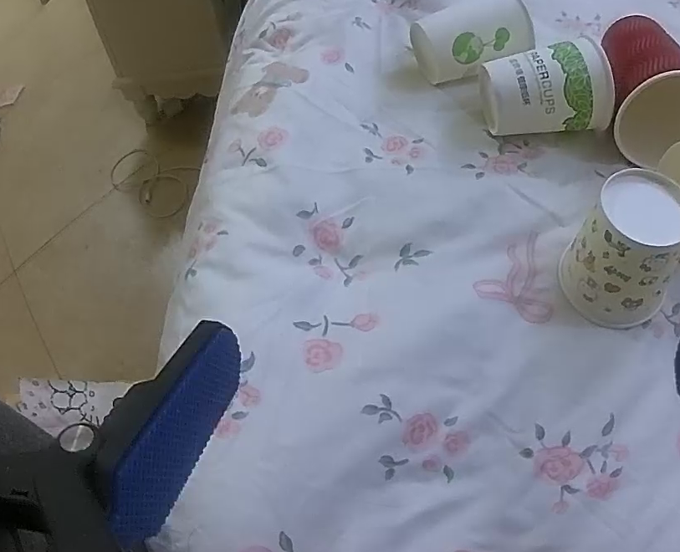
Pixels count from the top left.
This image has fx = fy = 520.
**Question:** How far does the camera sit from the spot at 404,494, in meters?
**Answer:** 0.233 m

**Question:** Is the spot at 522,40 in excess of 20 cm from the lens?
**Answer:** Yes

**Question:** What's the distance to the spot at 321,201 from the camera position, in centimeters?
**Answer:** 32.4 cm

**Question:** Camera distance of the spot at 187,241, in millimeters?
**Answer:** 326 mm

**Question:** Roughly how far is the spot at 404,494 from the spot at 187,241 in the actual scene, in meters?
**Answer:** 0.200 m

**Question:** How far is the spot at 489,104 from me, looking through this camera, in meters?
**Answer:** 0.328 m

